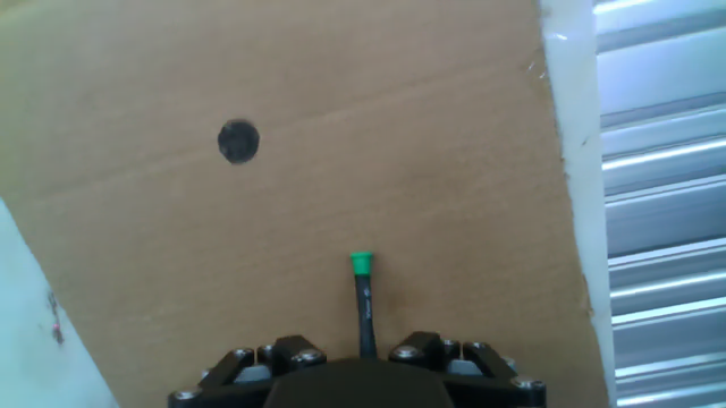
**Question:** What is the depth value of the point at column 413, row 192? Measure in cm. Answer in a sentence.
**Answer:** The point at column 413, row 192 is at a depth of 22.7 cm.

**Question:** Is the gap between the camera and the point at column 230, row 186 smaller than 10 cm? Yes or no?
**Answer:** no

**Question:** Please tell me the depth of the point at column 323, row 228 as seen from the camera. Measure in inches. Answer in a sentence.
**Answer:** The point at column 323, row 228 lies at roughly 9.2 in from the camera.

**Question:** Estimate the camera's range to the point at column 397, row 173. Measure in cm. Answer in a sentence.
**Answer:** From the lens, the point at column 397, row 173 is about 22.5 cm away.

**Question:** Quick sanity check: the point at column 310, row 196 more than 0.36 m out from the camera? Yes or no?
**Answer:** no

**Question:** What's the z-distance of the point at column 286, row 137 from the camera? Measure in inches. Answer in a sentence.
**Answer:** The point at column 286, row 137 is at a depth of 8.7 in.

